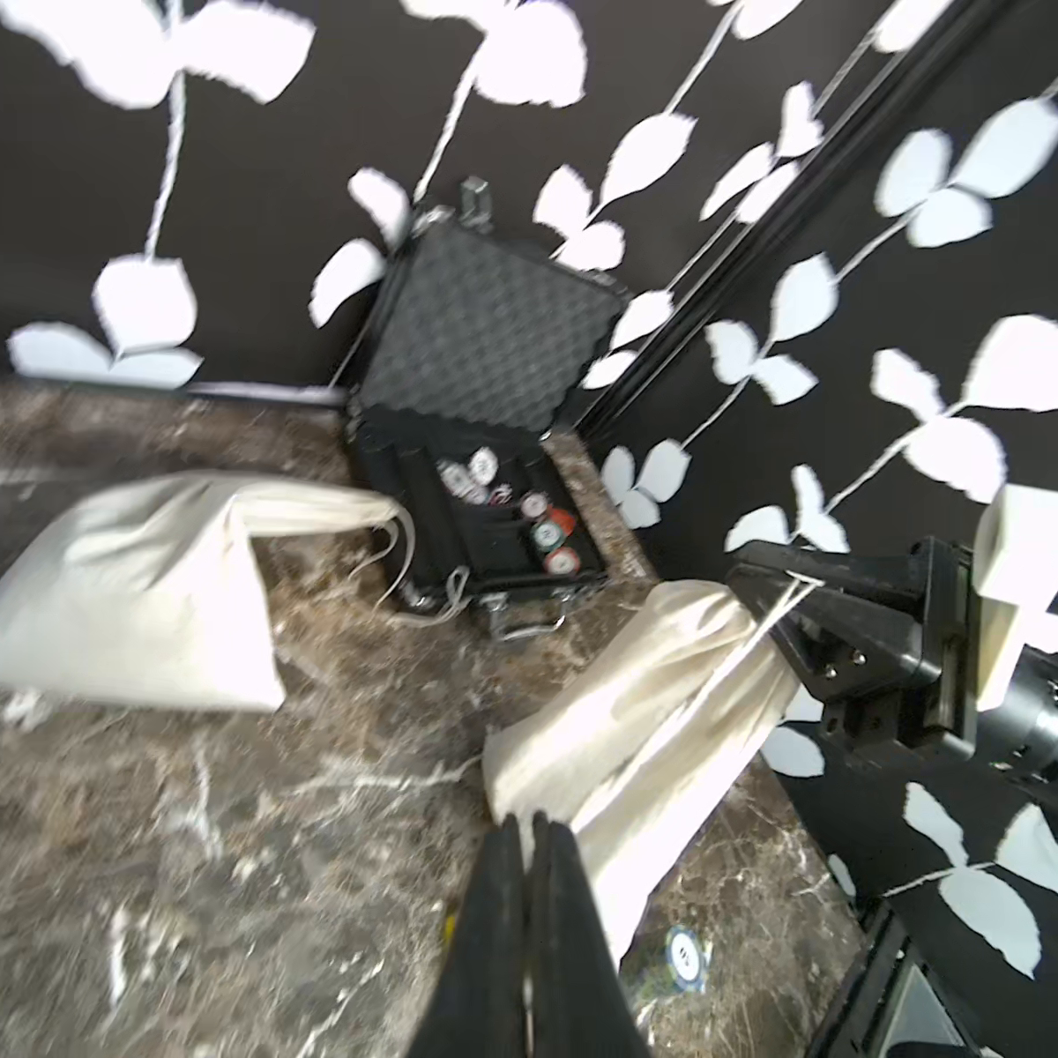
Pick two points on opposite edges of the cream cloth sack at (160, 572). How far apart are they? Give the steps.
Real span ≈ 14.0 cm
Edge pixels: (151, 705), (167, 475)
Apparent span = √((167 - 151)² + (705 - 475)²) = 231 px
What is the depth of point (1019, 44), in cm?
62.2
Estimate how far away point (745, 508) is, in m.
0.853
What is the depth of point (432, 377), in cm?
64.7
